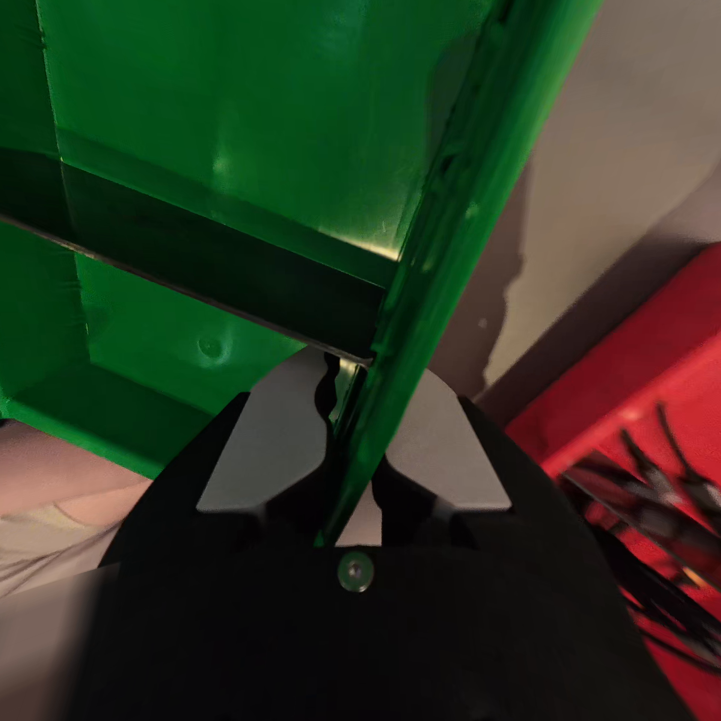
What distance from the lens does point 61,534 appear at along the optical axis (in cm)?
32.2

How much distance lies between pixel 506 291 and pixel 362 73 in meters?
0.16

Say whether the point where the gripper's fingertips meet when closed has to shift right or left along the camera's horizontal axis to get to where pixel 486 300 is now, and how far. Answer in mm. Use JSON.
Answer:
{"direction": "right", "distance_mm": 95}

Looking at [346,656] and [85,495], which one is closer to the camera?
[346,656]

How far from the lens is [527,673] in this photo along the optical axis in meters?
0.04

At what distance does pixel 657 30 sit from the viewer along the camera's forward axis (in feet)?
0.51

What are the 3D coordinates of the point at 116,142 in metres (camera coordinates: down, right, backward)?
(-0.103, -0.115, -0.142)

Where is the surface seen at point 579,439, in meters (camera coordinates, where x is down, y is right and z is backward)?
(0.036, 0.099, -0.137)

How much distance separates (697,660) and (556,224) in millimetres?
263

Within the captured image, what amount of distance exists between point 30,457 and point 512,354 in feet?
1.36

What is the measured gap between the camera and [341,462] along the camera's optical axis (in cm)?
9.5

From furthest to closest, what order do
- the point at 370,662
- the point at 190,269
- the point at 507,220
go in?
1. the point at 507,220
2. the point at 190,269
3. the point at 370,662

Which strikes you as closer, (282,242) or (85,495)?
(282,242)

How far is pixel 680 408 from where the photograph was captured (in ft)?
0.65

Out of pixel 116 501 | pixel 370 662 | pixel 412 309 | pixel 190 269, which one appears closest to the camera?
pixel 370 662

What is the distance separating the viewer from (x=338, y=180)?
0.430ft

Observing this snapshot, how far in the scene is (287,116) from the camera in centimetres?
12.5

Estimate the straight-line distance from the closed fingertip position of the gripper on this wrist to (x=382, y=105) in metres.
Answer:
0.10

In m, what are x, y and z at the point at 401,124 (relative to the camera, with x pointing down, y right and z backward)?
(-0.092, 0.016, -0.118)

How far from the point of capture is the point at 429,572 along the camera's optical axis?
0.05 meters

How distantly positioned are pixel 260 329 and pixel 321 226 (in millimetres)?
67

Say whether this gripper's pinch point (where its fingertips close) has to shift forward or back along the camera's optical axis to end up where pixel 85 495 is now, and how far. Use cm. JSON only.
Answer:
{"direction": "forward", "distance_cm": 15.3}

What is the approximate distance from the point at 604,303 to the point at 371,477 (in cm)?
21.0

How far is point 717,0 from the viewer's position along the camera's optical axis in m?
0.15

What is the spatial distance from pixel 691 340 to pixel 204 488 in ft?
0.59

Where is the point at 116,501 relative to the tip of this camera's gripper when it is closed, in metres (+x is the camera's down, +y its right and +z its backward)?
(0.161, -0.264, -0.184)

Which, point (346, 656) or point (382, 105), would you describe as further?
point (382, 105)
